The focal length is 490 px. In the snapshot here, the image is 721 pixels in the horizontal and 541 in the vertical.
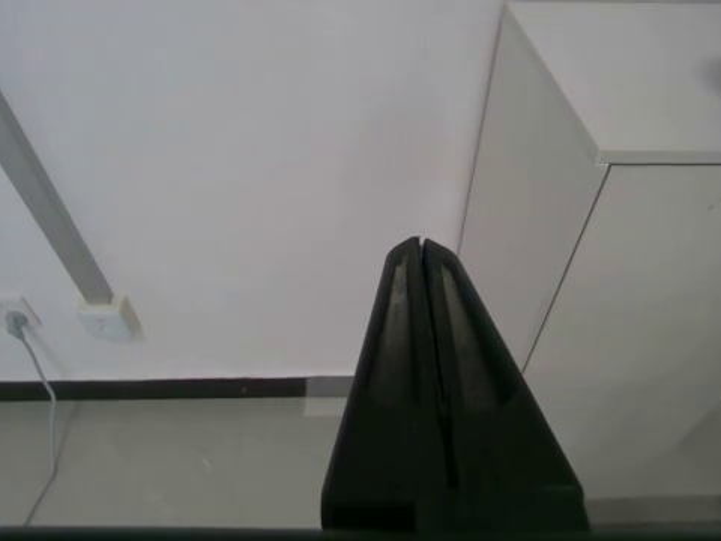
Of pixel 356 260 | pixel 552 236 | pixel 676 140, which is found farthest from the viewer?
pixel 356 260

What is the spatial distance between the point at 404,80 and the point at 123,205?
1.249 ft

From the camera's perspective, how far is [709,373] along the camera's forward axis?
44.8 cm

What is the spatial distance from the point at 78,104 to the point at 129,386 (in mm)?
559

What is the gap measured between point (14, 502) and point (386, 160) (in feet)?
2.77

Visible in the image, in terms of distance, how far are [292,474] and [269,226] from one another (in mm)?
458

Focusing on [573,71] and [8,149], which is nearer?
[573,71]

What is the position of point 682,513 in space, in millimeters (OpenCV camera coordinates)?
(529, 399, 784)

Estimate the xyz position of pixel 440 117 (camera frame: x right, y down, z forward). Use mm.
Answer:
(89, -168, 545)

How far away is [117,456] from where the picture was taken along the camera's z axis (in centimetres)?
89.0

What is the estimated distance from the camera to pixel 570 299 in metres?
0.35

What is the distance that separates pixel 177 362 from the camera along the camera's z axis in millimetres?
878

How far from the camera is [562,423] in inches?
19.78

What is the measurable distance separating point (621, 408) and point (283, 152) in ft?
1.50

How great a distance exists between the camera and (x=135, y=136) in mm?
569

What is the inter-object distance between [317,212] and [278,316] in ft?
0.73

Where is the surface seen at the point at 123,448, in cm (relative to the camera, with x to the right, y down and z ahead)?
(-42.2, 31.8, 89.8)

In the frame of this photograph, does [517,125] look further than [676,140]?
Yes

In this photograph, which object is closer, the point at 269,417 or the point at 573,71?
the point at 573,71

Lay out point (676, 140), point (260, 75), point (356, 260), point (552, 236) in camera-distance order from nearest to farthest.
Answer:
point (676, 140)
point (552, 236)
point (260, 75)
point (356, 260)

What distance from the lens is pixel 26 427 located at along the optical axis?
92.9 centimetres

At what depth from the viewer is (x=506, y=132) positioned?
1.469ft

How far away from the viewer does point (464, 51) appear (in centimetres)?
49.8
